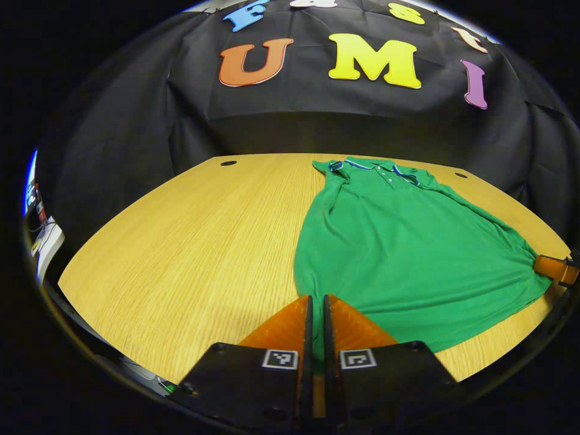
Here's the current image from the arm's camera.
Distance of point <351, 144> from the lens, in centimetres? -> Around 61.4 cm.
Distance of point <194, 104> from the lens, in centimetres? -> Around 58.6 cm.
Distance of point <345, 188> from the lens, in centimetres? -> Around 34.6 cm.
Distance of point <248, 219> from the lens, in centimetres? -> Around 28.4 cm.
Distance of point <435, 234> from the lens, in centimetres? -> Around 21.4 cm.
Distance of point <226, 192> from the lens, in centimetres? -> Around 37.7 cm.
